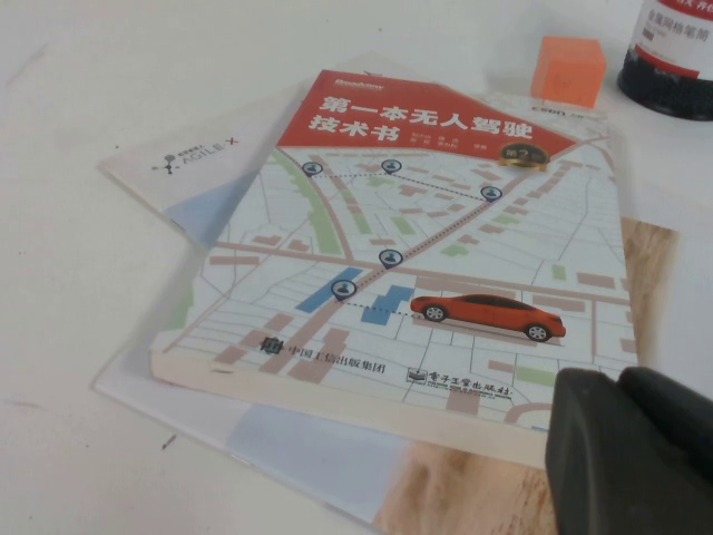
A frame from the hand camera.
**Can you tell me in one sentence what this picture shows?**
A Chinese book with a map and a car on its cover lies on some printed papers on a white surface, with an orange block and a dark container behind it and a black gripper at the lower right.

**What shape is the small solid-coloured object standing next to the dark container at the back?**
Roughly a cube

**Estimate how far from the lens the map book located at (423, 246) is.**
approximately 317 mm

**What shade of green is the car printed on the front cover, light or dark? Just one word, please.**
Neither; it's orange-red.

**What's the distance from my viewpoint to the surface at (328, 292)?**
approximately 293 mm

**How much distance separates the camera from the surface at (402, 62)?**
approximately 507 mm

